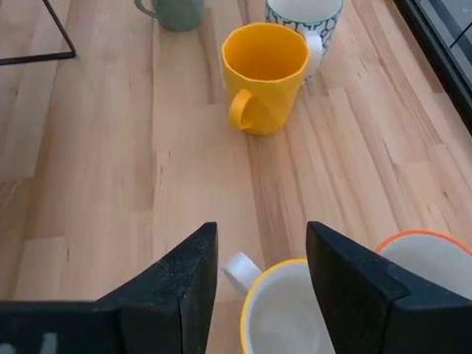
- A tight bounding box around the yellow-rimmed white mug at <282, 310> must grow to also include the orange-rimmed mug at <435, 265>. Which side edge has to be pushed outward, the right or left one?
(A) left
(B) right
- B
- If the image were rotated 180 degrees, which side would the orange-rimmed mug at <435, 265> be on, left or right?
(A) right
(B) left
- B
